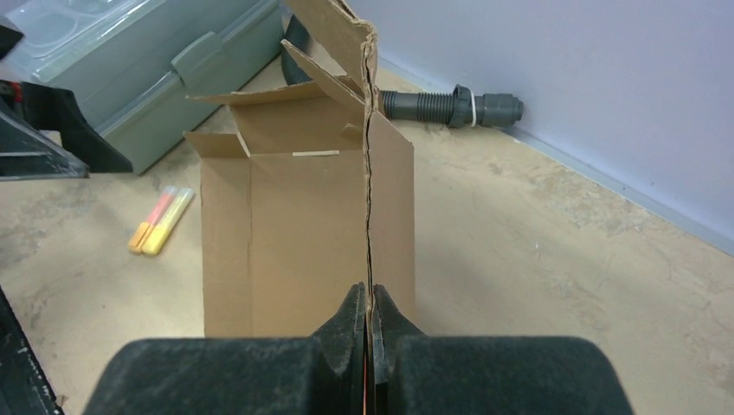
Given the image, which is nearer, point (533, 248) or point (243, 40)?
point (533, 248)

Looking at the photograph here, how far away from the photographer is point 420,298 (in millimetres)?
488

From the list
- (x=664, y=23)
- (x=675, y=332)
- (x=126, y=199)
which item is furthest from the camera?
(x=126, y=199)

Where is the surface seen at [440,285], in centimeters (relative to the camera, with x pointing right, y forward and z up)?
(8.7, 49.4, -9.6)

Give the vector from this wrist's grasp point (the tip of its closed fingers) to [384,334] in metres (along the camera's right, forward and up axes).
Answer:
(0.004, -0.059, -0.003)

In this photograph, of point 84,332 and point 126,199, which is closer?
point 84,332

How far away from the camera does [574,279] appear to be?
481 mm

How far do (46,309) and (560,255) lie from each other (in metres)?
0.722

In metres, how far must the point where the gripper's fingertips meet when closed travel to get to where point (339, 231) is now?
0.252

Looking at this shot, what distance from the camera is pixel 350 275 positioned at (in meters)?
0.394

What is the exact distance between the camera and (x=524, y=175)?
0.569 m

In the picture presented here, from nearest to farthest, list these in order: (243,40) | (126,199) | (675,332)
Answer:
(675,332) < (126,199) < (243,40)

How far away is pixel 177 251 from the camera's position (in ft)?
1.833

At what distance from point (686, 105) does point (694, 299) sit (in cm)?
23.5

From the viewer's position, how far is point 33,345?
19.88 inches

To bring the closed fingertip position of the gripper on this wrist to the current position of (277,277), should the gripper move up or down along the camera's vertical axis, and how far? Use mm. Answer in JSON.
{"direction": "down", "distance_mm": 44}

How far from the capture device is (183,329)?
496 mm

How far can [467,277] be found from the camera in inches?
19.56

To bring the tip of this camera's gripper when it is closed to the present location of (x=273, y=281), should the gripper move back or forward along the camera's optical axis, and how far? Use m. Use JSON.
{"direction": "forward", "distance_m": 0.261}

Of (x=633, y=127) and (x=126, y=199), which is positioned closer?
(x=633, y=127)

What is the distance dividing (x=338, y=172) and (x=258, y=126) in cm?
9.3

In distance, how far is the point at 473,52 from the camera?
1.966 ft

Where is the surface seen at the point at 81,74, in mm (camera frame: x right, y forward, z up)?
(-394, 500, 186)

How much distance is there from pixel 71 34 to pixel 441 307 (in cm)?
61.4

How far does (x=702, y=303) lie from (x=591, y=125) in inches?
10.49

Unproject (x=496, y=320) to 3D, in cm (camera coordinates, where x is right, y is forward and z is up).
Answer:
(15.1, 46.4, -13.4)

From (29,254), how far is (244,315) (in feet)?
1.429
